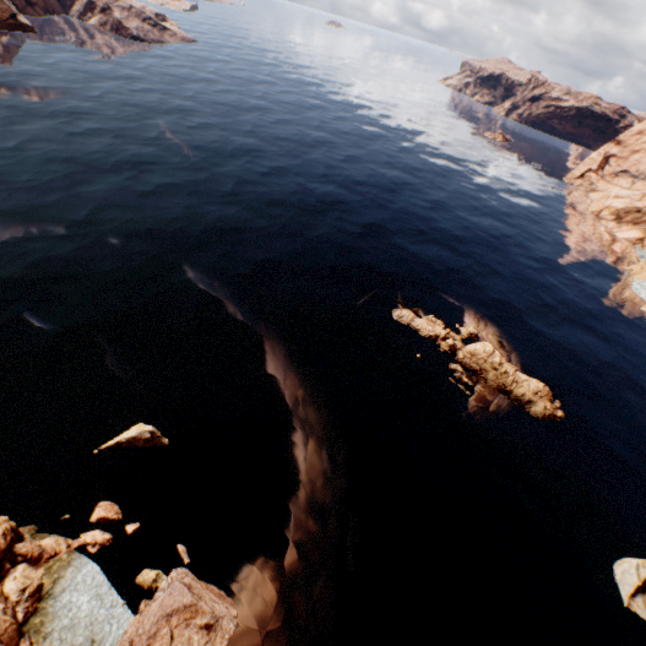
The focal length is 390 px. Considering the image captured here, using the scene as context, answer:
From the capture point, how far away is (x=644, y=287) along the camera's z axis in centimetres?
6269

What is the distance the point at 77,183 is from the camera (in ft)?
152

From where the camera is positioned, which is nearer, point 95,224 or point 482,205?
point 95,224

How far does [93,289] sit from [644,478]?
49.4 meters

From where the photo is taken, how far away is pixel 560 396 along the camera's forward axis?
39025mm

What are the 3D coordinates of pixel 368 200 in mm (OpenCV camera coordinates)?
(7167, -19872, 63497)

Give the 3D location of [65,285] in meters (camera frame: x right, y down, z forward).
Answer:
(-22.72, -3.37, 33.44)

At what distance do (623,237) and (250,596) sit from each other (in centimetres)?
9078

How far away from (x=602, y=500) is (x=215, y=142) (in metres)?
69.3

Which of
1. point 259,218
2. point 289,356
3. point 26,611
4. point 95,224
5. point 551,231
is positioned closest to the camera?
point 26,611

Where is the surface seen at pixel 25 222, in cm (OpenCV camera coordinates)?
(-3034, -1025, 3832)

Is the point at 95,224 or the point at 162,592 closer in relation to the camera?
the point at 162,592

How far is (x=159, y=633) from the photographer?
17381 mm

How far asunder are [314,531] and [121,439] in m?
13.3

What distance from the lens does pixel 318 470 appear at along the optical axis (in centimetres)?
2688

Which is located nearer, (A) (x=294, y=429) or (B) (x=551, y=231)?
(A) (x=294, y=429)

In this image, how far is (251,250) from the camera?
146ft

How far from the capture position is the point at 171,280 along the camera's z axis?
37.4 meters

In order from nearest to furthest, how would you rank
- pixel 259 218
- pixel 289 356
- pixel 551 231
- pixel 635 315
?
pixel 289 356 → pixel 259 218 → pixel 635 315 → pixel 551 231

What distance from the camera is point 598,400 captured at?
4008 cm

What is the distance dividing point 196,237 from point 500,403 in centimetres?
3562

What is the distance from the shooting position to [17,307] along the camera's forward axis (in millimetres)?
30420

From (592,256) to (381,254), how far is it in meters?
41.4
